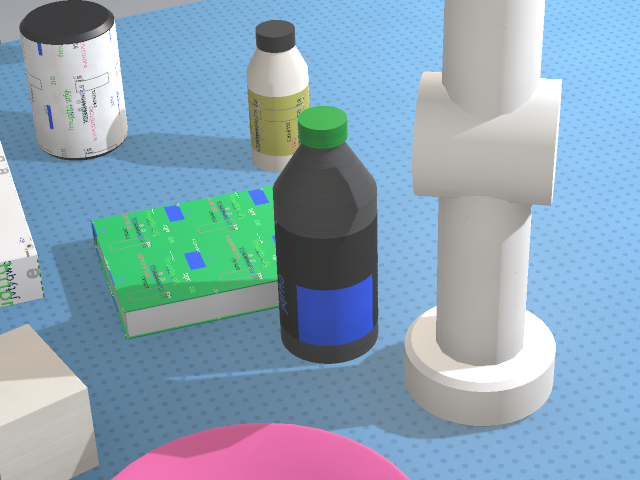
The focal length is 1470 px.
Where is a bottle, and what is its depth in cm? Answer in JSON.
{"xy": [326, 244], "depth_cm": 90.2}
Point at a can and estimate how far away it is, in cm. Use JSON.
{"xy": [74, 79], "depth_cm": 113.4}
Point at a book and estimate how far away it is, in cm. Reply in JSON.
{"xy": [190, 261], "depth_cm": 101.5}
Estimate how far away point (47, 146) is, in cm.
117.6
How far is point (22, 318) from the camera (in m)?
1.005
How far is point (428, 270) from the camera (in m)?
1.038
